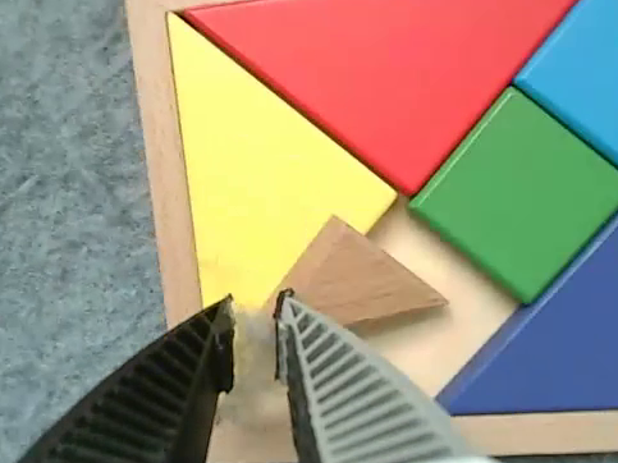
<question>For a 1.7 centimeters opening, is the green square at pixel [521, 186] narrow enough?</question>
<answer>no</answer>
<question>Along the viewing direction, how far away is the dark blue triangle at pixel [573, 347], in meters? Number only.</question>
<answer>0.129</answer>
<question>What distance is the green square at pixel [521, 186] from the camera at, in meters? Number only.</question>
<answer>0.127</answer>
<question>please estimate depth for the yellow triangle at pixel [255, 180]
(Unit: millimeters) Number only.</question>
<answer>137</answer>
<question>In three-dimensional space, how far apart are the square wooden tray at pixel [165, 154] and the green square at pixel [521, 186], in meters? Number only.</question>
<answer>0.082</answer>
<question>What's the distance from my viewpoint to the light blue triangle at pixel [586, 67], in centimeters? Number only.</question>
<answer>12.4</answer>
